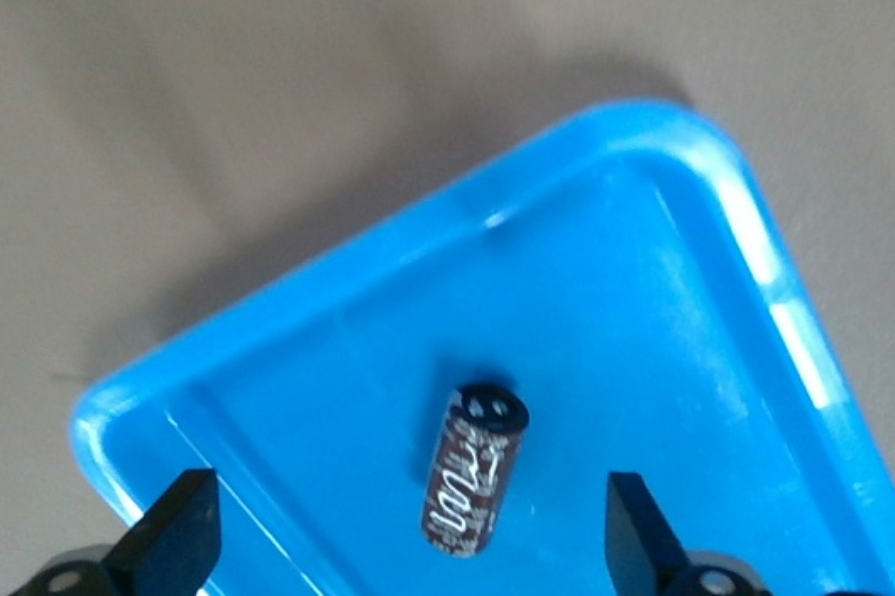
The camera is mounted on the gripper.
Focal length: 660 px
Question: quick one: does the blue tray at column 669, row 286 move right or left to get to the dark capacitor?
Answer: left

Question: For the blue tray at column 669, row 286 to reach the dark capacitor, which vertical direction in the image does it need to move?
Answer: down

